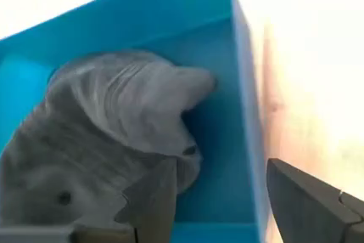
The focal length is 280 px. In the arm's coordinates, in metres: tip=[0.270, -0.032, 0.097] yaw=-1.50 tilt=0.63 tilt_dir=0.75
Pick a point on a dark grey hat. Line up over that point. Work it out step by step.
Dark grey hat: at (108, 135)
Spot straight below the gripper: (255, 169)
Error right in the picture: about -0.093 m
Error up in the picture: about 0.021 m
Picture right, in the arm's axes = (cos(yaw), sin(yaw)) = (cos(-1.50), sin(-1.50)) = (0.071, -0.997)
Picture up, in the arm's axes = (-sin(yaw), cos(yaw)) = (0.997, 0.071)
Move = error right * picture right + error up * picture up = -0.093 * (0.071, -0.997) + 0.021 * (0.997, 0.071) = (0.014, 0.094) m
New position = tip + move = (0.270, -0.032) + (0.014, 0.094) = (0.284, 0.062) m
Length of the move = sqrt(0.014^2 + 0.094^2) = 0.095 m
Lined up before the move (within 0.02 m)? 0.095 >= 0.02, so no
